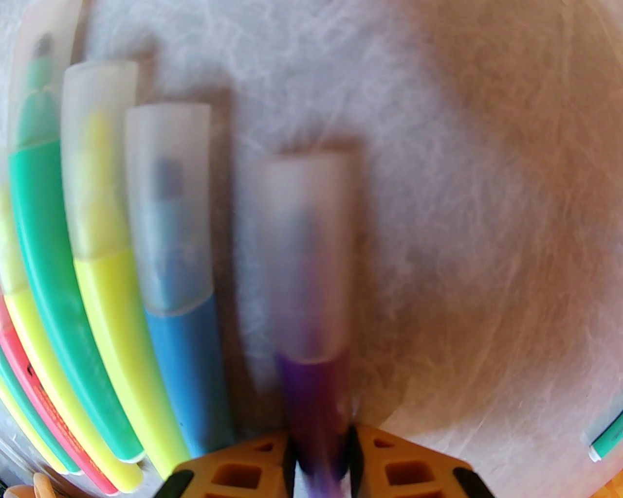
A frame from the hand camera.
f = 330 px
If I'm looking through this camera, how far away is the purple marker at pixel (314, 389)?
about 6.9 centimetres
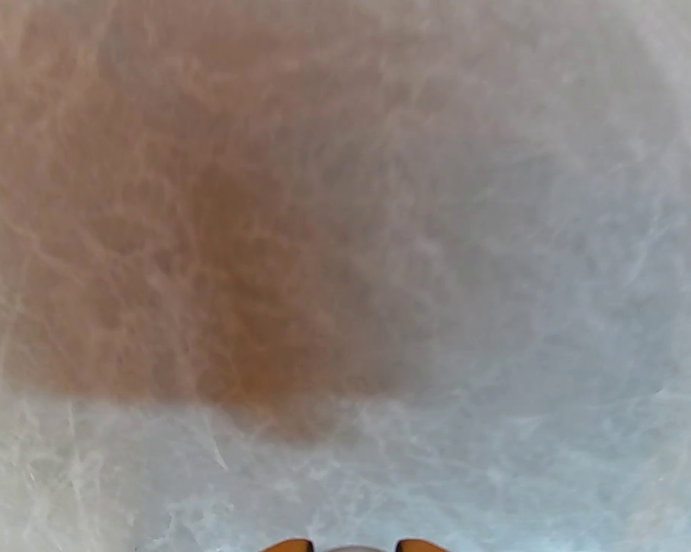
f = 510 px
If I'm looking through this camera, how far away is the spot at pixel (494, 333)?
about 12.7 centimetres
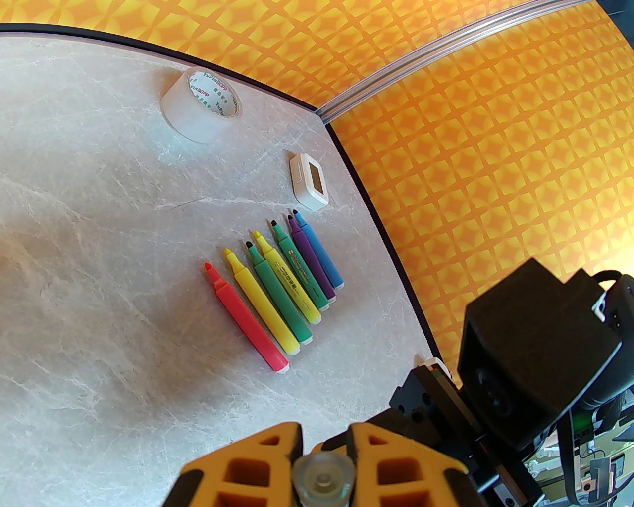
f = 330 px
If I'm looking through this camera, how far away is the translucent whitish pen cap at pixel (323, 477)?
about 6.7 centimetres
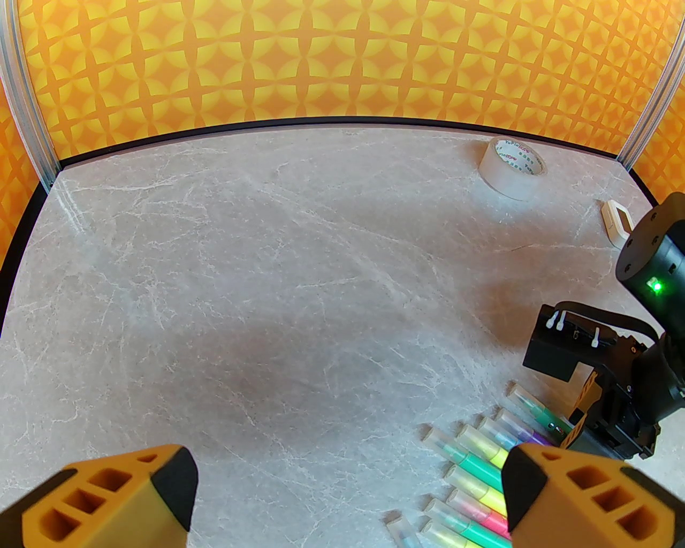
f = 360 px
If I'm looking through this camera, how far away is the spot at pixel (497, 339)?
about 31.4 centimetres
